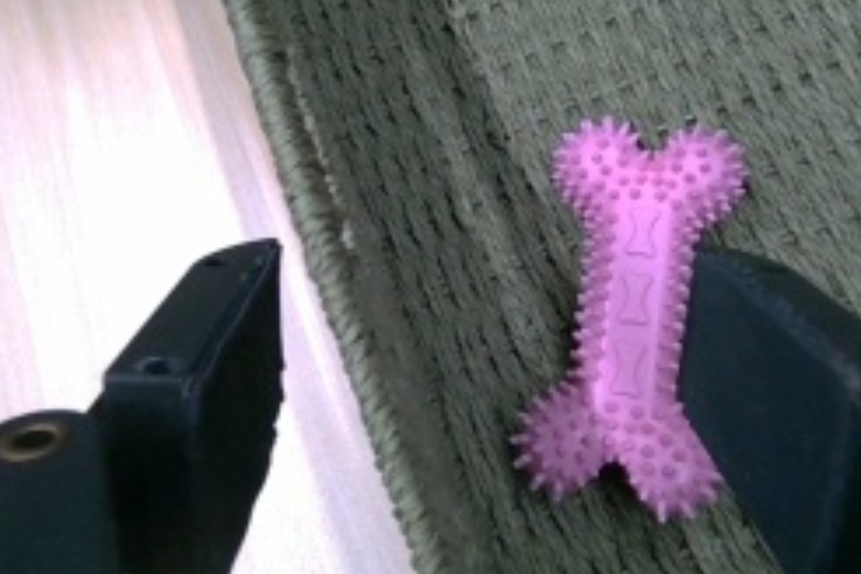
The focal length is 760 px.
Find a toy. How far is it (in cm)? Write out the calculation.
Position in the image: (635, 292)
Edges: (617, 463), (643, 146)
Span in the image = sqrt((643 - 617)^2 + (463 - 146)^2) = 318 px
Real span: about 9.4 cm
Depth = focal length * real span / span in the image = 760 * 9.4 / 318 = 22.5 cm
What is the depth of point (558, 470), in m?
0.212
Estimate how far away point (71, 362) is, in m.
0.284
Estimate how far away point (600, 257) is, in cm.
22.6
